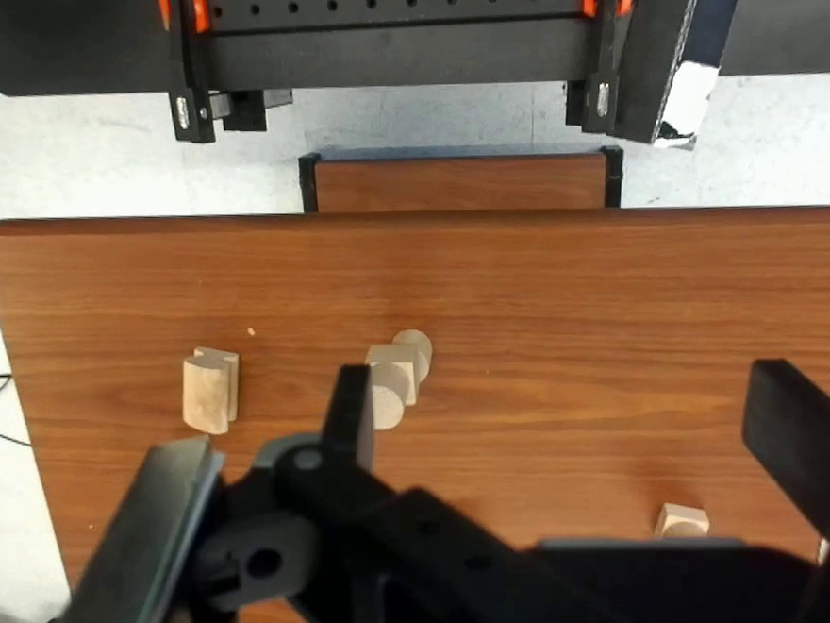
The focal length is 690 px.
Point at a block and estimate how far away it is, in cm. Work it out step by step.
Location: (683, 523)
Opposite edges: (657, 520), (708, 520)
Apparent size = 708 - 657 = 51 px
Actual size ~ 3.5 cm
Depth = focal length * actual size / apparent size = 690 * 3.5 / 51 = 47.4 cm
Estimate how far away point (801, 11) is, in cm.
43.7
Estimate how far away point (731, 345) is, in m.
0.457
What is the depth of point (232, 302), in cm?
47.4
